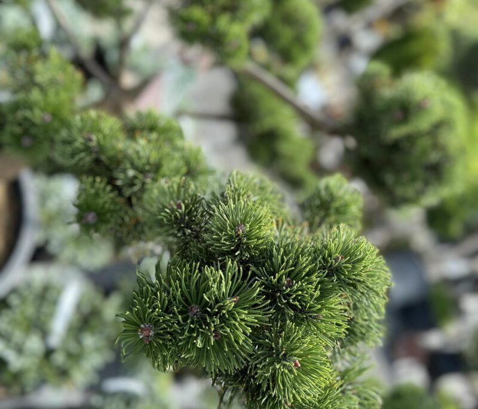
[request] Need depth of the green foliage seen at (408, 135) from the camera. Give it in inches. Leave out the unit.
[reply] 23.0
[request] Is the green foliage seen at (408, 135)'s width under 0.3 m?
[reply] Yep.
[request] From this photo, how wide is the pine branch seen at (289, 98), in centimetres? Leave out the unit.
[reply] 1.4
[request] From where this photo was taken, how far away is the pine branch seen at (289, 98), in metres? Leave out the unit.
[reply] 0.661
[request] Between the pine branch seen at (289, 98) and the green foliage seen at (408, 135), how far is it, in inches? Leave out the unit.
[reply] 5.7
